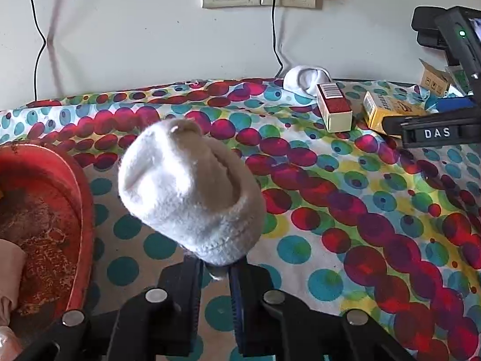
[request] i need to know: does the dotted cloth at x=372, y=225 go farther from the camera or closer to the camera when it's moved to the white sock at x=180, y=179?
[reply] Closer.
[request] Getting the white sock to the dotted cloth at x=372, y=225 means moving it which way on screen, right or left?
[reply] Right.
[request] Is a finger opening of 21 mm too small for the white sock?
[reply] Yes.
